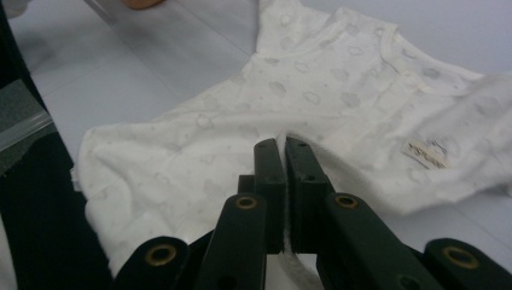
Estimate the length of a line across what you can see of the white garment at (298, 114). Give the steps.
Actual span ≈ 37.6 cm
Edges: (79, 160), (482, 76)
Span in pixels = sqrt((482 - 79)^2 + (160 - 76)^2) = 412 px
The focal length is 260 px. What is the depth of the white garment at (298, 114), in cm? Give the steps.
Depth = focal length * actual span / span in pixels = 260 * 37.6 / 412 = 23.7 cm
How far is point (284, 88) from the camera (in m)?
0.26
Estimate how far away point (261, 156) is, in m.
0.10
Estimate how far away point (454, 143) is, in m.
0.20
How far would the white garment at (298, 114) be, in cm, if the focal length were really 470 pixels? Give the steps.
Depth = focal length * actual span / span in pixels = 470 * 37.6 / 412 = 42.9 cm
